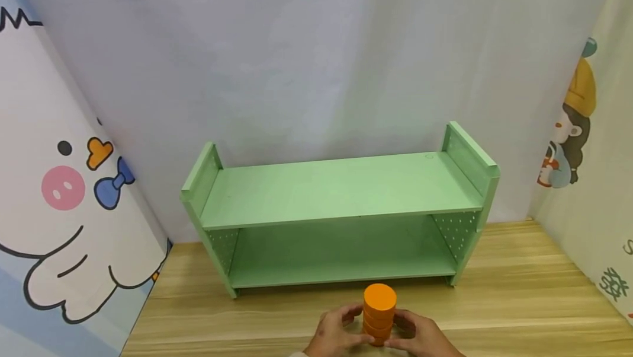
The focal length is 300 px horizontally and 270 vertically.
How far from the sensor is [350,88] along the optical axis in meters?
0.629

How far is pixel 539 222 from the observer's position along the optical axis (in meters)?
0.800

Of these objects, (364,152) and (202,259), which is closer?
(364,152)

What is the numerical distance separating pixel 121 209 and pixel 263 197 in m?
0.341

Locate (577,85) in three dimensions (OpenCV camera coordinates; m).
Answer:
(0.538, -0.211, 0.641)

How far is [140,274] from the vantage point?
70.0cm

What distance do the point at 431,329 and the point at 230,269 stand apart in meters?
0.429

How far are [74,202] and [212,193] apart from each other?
0.240m

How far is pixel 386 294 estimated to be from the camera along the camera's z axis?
49.9cm

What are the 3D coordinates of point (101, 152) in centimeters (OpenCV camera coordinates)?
(-44.4, -6.0, 61.0)

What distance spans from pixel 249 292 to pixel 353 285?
0.804ft

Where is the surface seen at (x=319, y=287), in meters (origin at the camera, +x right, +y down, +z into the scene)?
(0.007, 0.286, 0.715)

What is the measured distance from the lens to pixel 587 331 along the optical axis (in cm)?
56.9

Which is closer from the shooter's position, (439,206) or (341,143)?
(439,206)

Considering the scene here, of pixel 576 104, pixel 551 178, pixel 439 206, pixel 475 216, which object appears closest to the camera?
pixel 439 206

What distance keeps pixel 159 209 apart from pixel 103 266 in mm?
229

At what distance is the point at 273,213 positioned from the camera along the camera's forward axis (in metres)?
0.534

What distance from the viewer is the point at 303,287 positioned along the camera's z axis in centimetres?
70.2

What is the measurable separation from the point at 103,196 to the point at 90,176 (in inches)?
2.08

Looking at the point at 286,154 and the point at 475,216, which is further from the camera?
the point at 286,154

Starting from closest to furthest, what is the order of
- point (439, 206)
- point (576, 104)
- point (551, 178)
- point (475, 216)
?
point (439, 206) → point (475, 216) → point (576, 104) → point (551, 178)

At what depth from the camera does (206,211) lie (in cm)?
54.6

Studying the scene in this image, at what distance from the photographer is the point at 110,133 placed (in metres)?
0.638
